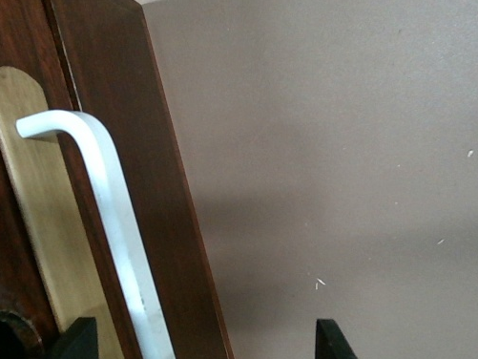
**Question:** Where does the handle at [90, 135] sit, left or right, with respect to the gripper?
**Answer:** left

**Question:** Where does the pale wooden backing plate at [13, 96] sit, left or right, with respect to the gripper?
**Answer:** left

